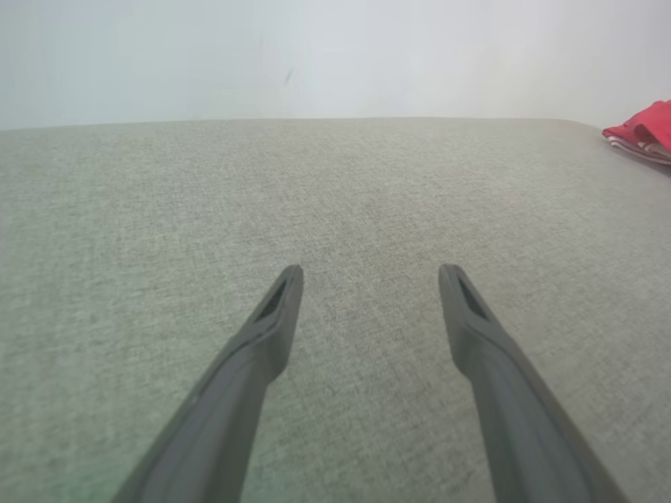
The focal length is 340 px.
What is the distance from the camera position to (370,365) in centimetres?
10.1

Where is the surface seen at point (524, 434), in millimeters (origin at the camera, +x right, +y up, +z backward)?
(34, -34, -56)

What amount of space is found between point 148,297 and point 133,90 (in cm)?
36.5

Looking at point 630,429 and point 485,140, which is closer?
point 630,429

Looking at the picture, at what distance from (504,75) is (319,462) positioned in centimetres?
69.1

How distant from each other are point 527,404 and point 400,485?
0.129 ft

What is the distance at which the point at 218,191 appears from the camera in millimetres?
165

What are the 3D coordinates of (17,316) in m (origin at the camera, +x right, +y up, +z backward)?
(-0.091, -0.019, -0.100)

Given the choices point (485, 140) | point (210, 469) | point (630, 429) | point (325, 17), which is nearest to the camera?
point (210, 469)

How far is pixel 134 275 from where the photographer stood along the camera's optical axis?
11.7 cm

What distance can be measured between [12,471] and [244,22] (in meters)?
0.441

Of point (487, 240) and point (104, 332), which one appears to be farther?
point (487, 240)

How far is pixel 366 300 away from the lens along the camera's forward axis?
0.395 ft

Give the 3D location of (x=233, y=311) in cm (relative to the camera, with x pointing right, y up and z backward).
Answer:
(-3.2, -1.9, -11.0)

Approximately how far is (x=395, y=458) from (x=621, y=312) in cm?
12.5

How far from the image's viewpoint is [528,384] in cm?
6.3

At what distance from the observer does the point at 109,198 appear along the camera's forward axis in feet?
0.495

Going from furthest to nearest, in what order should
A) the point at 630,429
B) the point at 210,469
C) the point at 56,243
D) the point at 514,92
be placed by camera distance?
the point at 514,92
the point at 56,243
the point at 630,429
the point at 210,469

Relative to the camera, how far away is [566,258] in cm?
15.8

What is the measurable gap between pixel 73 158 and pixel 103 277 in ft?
0.339

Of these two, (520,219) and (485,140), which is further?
(485,140)

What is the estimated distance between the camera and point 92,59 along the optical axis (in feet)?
1.158

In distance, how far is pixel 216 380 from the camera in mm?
66
